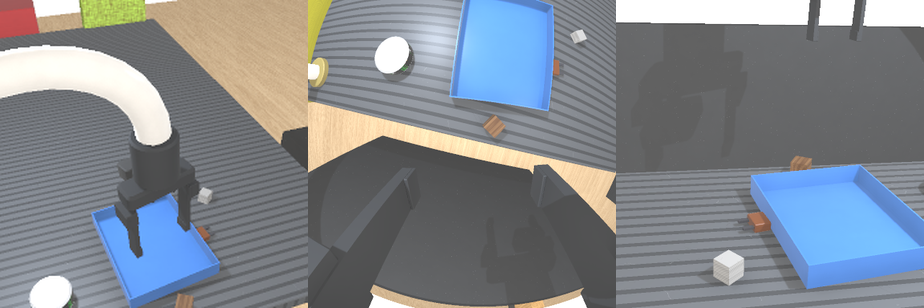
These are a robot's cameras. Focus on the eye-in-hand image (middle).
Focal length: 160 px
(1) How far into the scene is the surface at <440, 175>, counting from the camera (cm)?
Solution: around 76.6 cm
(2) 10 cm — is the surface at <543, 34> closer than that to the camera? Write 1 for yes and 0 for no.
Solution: 0
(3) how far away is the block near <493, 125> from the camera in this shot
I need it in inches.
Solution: around 12.0 in
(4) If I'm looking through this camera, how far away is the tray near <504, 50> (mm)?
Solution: around 279 mm
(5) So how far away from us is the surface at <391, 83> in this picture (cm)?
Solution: around 31.4 cm
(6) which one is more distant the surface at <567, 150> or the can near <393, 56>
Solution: the surface at <567, 150>
